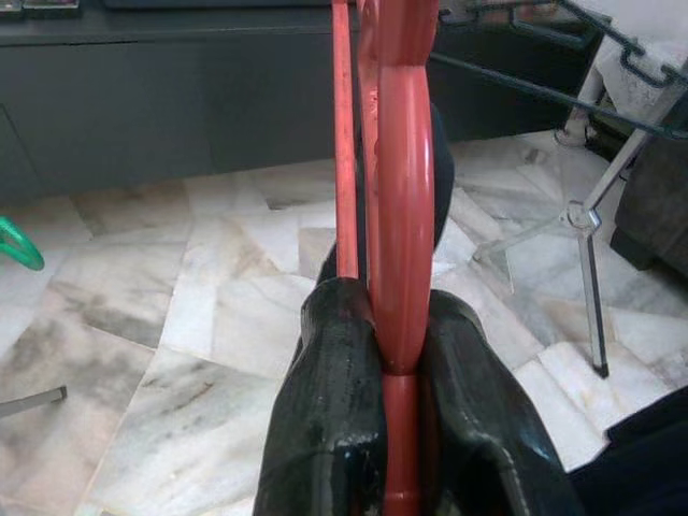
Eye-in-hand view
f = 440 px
1. which is deeper point [501, 228] or point [241, 452]
(A) point [501, 228]
(B) point [241, 452]
A
2. Compute the norm of the vector from point [638, 363] to point [501, 228].
(A) 20.9 inches
(B) 13.4 inches
(C) 8.6 inches
A
3. What is the depth value of point [126, 384]?
(A) 35.3 inches
(B) 72.6 inches
A
4. distance from camera to point [259, 331]?
(A) 225.0 inches
(B) 70.9 inches
(C) 126.3 inches
(D) 39.8 inches
D
5. If you stretched a string from point [570, 423] straight to point [590, 391], how long would it be?
(A) 7.4 inches
(B) 13.0 inches
(C) 4.2 inches
C
6. I need the actual distance from point [241, 452] to point [126, 384], not the on-screen one.
(A) 11.4 inches
(B) 22.3 inches
A
